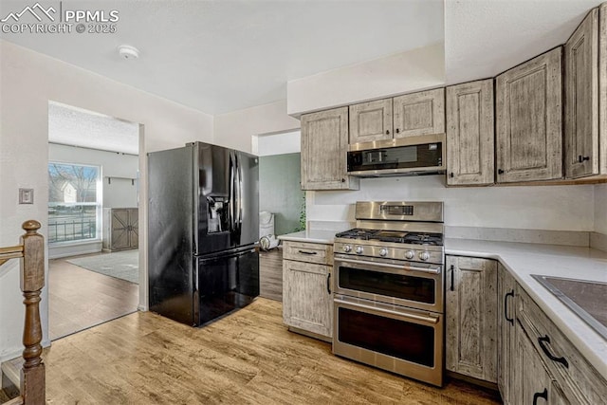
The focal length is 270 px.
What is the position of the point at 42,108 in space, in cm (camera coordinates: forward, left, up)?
(236, 225, 81)

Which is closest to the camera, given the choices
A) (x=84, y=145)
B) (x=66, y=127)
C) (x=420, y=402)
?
(x=420, y=402)

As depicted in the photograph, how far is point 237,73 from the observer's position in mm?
2732

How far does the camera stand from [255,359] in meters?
2.20

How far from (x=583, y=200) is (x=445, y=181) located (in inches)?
36.3

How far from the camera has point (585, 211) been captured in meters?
2.01

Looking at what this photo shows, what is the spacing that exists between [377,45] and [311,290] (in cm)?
217

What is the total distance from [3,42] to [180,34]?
141cm

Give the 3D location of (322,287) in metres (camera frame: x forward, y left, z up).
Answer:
(2.41, -0.17, -0.75)

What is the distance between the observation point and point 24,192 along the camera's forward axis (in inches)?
88.6

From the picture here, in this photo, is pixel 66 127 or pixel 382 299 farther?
pixel 66 127

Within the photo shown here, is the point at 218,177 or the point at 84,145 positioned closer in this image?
the point at 218,177

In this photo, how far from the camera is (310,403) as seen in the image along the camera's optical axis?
68.2 inches

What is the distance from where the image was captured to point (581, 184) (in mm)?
1980

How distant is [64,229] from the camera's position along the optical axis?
6.21 meters

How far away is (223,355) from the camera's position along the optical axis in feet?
7.43

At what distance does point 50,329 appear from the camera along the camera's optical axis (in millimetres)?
2658

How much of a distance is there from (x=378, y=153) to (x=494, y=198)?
1.03 metres

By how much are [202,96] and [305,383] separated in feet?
10.4

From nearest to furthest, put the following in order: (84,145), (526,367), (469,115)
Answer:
1. (526,367)
2. (469,115)
3. (84,145)

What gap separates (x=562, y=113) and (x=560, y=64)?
298 mm

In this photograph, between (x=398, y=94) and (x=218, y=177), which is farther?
(x=218, y=177)

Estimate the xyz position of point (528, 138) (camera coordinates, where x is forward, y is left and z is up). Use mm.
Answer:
(1844, -1519, 429)
